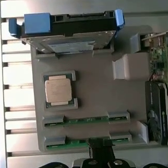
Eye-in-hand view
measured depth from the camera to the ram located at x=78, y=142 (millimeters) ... 351
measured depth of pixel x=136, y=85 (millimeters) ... 360
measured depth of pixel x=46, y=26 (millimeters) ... 206
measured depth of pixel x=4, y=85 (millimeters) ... 371
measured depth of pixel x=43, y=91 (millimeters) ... 362
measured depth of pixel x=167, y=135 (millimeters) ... 293
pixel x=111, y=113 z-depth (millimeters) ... 350
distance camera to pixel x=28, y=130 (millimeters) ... 373
